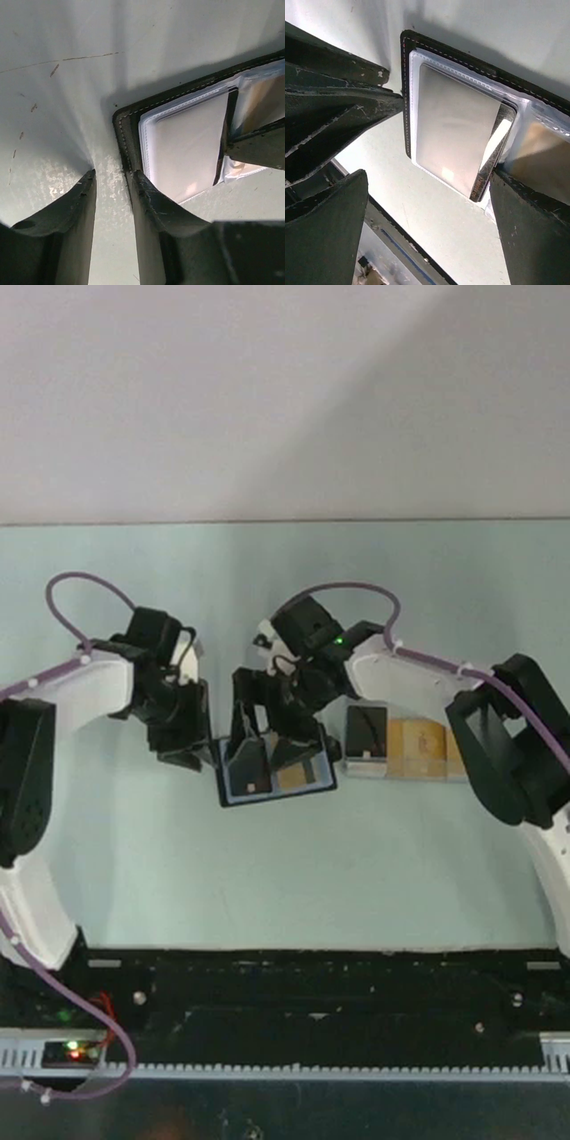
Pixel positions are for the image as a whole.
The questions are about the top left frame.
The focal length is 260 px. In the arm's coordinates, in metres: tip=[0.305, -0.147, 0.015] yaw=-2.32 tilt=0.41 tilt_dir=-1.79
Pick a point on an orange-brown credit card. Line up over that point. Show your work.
Orange-brown credit card: pixel (277, 95)
Spot straight below the gripper: (109, 169)
Offset right in the image ≈ 0.103 m
Offset up in the image ≈ 0.037 m
Image right, in the arm's axes = (cos(yaw), sin(yaw)) = (cos(-2.32), sin(-2.32)) = (-0.681, -0.732)
Image up, in the arm's axes = (-sin(yaw), cos(yaw)) = (0.732, -0.681)
Move = offset right · image right + offset up · image up = 0.103 · (-0.681, -0.732) + 0.037 · (0.732, -0.681) = (-0.043, -0.101) m
Target = tip + move = (0.305, -0.147) + (-0.043, -0.101) = (0.262, -0.248) m
Length of the move = √((-0.043)² + (-0.101)²) = 0.110 m
Lined up before moving (within 0.02 m)? 0.110 ≥ 0.02, so no
